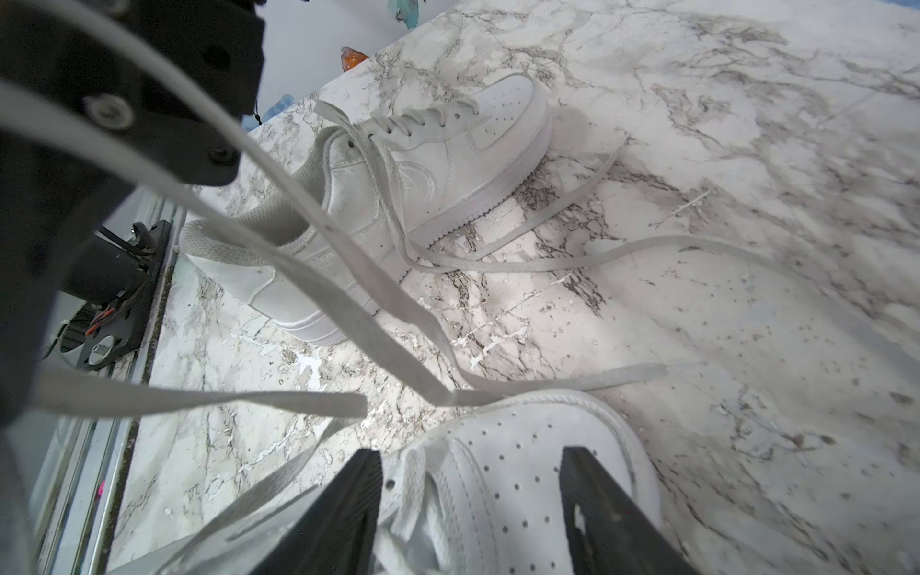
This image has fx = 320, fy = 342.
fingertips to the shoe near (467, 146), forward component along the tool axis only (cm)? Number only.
18.6
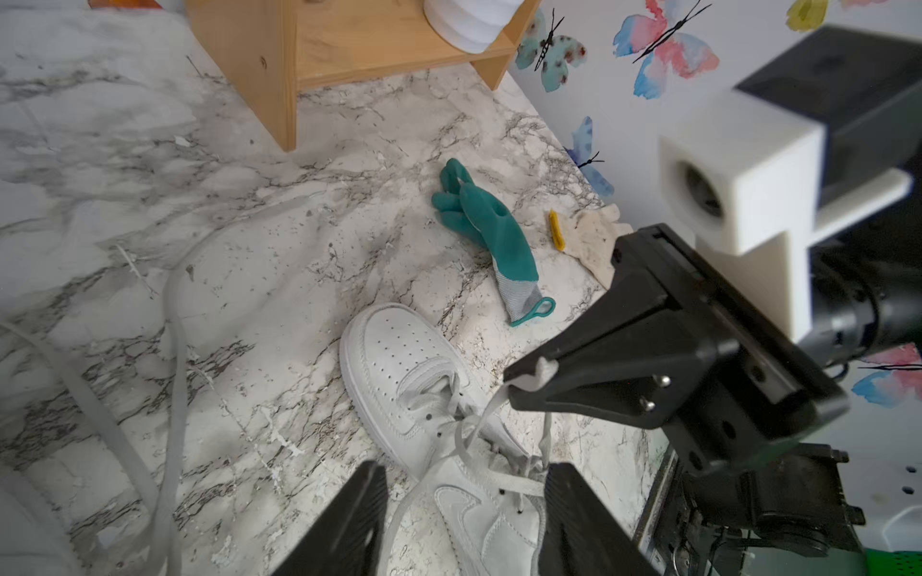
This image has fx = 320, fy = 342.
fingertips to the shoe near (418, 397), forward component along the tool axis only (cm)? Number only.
11.1
